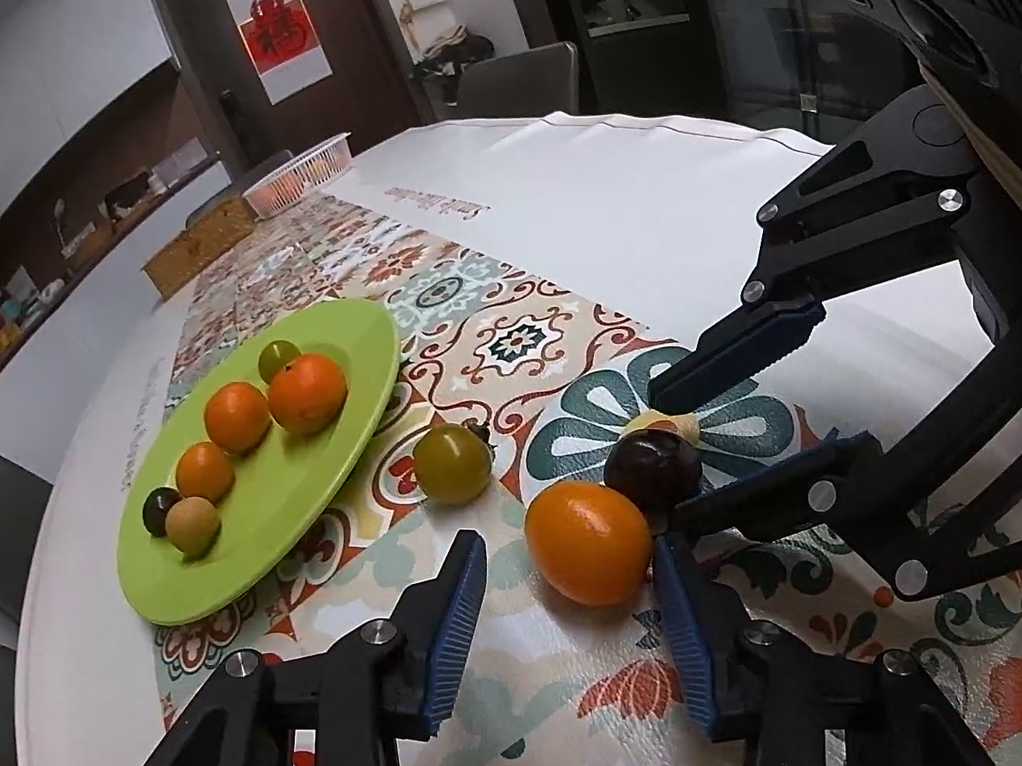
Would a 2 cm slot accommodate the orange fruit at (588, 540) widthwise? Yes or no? No.
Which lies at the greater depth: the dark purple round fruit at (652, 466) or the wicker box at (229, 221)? The wicker box is more distant.
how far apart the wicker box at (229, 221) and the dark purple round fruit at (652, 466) The distance is about 99.5 cm.
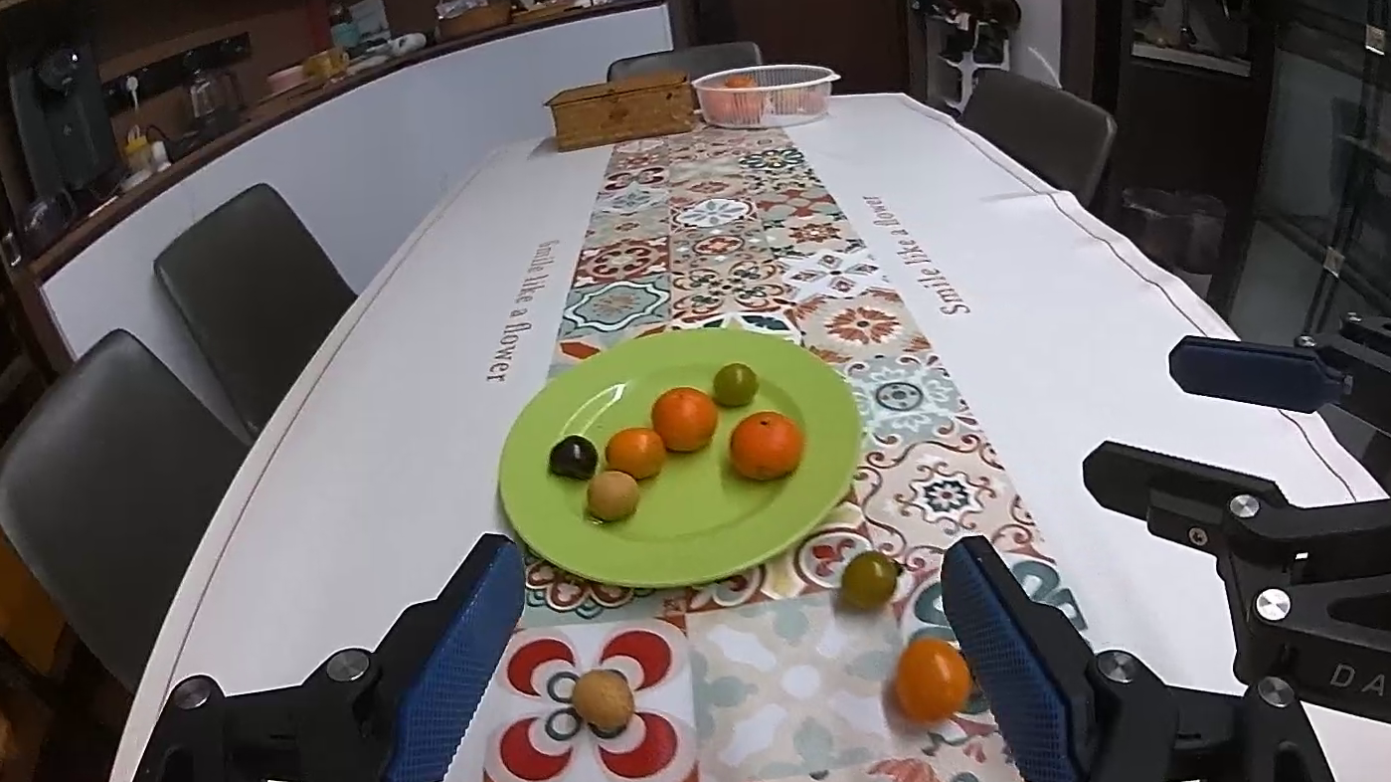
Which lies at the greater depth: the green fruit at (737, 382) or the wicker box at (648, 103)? The wicker box is more distant.
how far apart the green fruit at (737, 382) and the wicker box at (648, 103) The distance is about 78.2 cm.
